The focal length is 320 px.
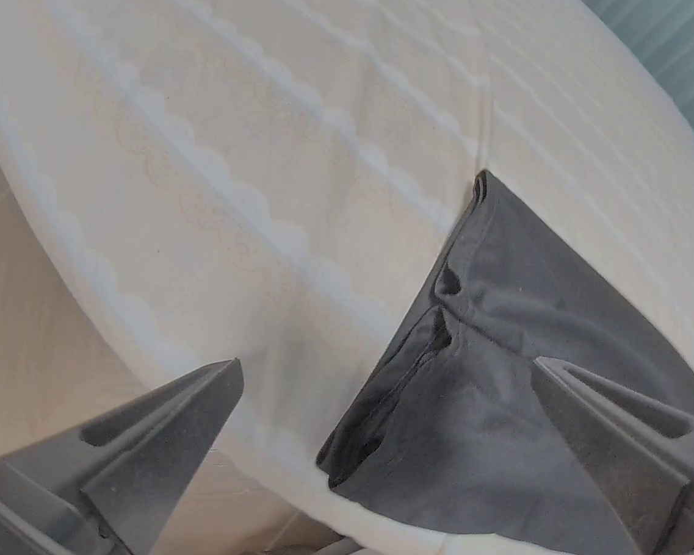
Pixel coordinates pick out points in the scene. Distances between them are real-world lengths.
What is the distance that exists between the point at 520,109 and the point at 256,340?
30.2cm

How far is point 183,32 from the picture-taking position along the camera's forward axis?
163 millimetres

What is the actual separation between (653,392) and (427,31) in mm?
390

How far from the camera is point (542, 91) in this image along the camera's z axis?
0.914 ft

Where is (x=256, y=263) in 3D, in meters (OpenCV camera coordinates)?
(-0.043, -0.006, 0.149)

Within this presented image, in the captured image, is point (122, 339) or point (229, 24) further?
point (229, 24)

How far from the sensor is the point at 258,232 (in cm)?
15.3

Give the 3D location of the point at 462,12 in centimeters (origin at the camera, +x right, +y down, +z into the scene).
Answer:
(13.1, -30.8, 27.3)

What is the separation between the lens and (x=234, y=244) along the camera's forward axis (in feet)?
0.487

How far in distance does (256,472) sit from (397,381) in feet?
0.257

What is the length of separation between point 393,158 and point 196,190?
115 millimetres

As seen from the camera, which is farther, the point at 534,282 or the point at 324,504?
the point at 534,282

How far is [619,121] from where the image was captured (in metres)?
0.343

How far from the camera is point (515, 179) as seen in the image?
21.8 centimetres

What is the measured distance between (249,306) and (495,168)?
0.641ft

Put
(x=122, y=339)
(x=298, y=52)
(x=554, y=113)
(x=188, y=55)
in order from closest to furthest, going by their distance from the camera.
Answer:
(x=122, y=339)
(x=188, y=55)
(x=298, y=52)
(x=554, y=113)

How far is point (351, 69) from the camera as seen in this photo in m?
0.193

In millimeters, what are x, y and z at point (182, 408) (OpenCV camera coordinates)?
(-41, 34, 75)

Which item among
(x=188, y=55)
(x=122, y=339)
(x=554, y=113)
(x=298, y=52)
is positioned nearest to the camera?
(x=122, y=339)

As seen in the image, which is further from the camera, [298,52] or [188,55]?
[298,52]

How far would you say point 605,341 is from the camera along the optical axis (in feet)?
0.623

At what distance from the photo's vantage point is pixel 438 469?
149mm

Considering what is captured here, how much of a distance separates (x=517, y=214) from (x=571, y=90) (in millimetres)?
293
